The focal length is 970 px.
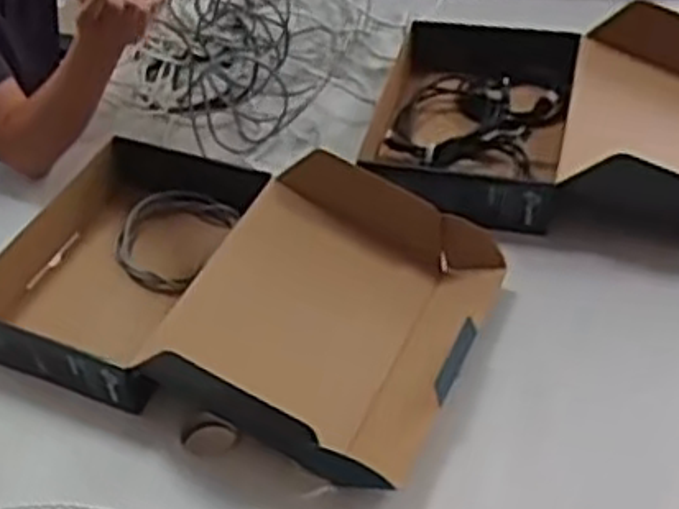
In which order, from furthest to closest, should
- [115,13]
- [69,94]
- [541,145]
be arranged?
1. [541,145]
2. [69,94]
3. [115,13]

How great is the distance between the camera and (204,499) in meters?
0.909

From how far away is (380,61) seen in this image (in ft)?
4.661

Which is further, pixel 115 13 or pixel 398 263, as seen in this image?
pixel 398 263

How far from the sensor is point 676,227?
1.104 metres

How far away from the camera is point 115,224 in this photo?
3.834 ft

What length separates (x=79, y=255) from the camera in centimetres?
114.4

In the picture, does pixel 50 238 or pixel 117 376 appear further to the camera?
pixel 50 238

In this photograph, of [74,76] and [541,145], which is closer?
[74,76]

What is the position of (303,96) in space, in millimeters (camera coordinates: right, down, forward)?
(-50, -216, 1334)

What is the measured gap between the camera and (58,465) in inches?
37.12

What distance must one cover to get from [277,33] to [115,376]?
21.14 inches

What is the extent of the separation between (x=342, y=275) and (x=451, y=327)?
0.446 ft

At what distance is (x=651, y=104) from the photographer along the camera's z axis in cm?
135.1

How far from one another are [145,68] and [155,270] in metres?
0.414

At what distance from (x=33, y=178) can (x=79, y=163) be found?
2.54 inches

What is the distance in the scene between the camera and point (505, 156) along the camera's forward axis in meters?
1.258

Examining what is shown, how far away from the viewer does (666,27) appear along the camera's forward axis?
1231mm

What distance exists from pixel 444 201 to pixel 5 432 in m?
0.552

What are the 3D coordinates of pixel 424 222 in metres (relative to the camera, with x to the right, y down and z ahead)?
(0.093, -0.035, 1.089)

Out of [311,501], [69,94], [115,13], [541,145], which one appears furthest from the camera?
[541,145]

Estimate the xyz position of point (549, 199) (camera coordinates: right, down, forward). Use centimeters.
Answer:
(23.4, -6.1, 112.1)

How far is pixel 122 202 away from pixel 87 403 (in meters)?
0.344
